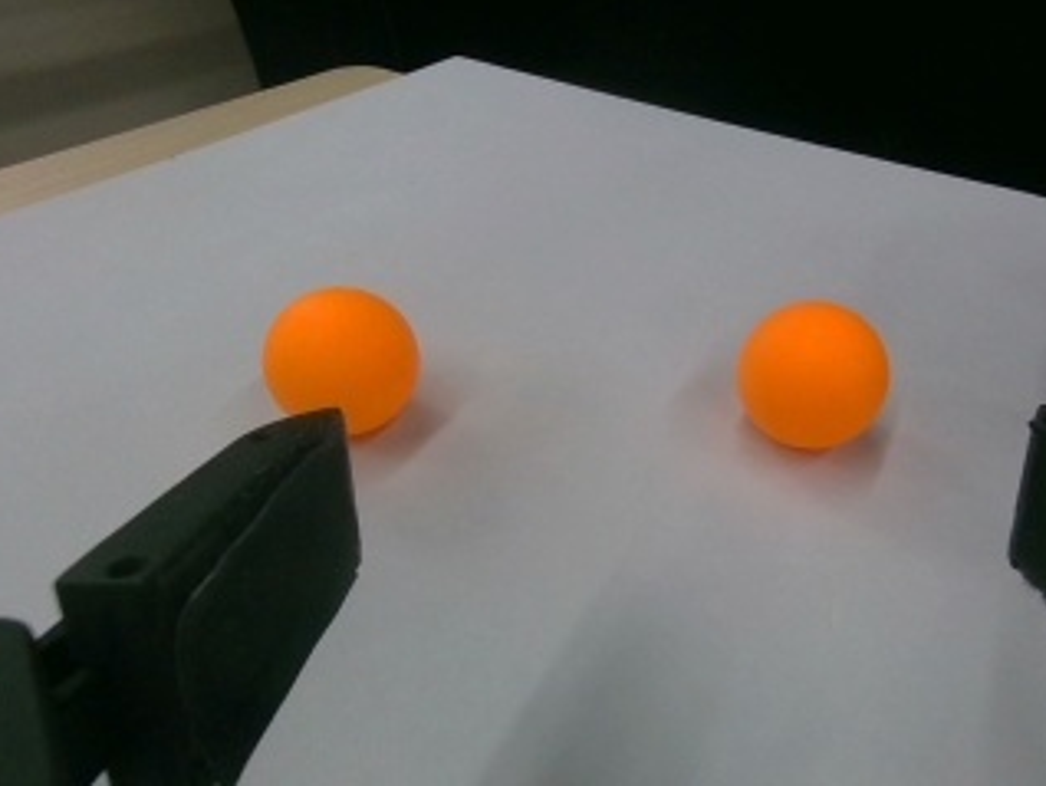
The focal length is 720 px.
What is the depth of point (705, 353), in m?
0.24
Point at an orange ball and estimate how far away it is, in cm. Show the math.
Position in the image: (340, 340)
Opposite edges: (267, 333), (415, 380)
Apparent size = sqrt((415 - 267)^2 + (380 - 333)^2) = 155 px
Physical size: about 3.8 cm
Distance from the camera = focal length * physical size / apparent size = 720 * 3.8 / 155 = 17.7 cm
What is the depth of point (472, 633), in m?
0.16
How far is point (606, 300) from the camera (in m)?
0.26
